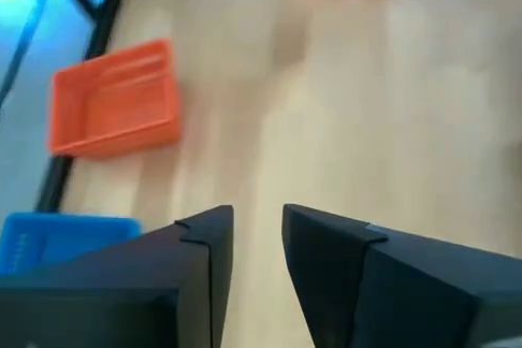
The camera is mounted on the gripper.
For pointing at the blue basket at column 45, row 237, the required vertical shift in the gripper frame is down.
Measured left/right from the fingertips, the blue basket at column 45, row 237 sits 8 in to the left.
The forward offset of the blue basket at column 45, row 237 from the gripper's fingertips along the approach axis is 10 in.
